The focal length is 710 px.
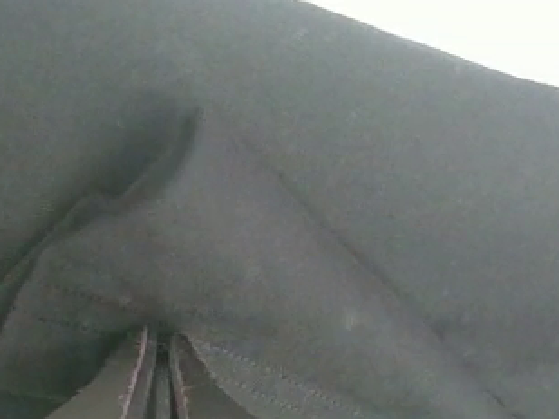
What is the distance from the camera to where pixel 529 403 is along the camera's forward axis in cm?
22.6

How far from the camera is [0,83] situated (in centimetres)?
11.5

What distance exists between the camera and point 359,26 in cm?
14.8

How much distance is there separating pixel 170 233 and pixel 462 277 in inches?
3.61

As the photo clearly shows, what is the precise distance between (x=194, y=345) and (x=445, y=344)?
83mm

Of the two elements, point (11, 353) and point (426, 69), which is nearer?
point (11, 353)

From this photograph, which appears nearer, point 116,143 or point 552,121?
point 116,143

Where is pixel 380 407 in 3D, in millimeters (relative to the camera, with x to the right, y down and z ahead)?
(25, 50, 182)

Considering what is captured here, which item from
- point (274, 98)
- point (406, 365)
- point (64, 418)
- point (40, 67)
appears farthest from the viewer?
point (406, 365)

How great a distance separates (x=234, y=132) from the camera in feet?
0.461

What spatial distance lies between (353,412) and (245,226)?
65 mm

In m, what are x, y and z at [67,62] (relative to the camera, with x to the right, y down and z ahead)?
(-0.036, -0.025, 0.119)

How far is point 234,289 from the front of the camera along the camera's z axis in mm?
140

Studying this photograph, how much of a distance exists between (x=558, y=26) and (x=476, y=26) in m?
0.025

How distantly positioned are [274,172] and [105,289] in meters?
0.042

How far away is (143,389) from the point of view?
106 millimetres

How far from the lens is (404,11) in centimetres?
15.5

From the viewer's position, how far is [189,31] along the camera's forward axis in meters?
0.128

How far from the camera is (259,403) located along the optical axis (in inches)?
6.24

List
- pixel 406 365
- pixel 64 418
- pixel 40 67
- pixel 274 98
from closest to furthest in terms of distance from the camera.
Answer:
1. pixel 64 418
2. pixel 40 67
3. pixel 274 98
4. pixel 406 365

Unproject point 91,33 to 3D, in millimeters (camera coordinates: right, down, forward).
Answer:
(-32, -30, 120)

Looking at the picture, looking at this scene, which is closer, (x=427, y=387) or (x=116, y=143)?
(x=116, y=143)

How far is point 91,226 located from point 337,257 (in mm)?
59
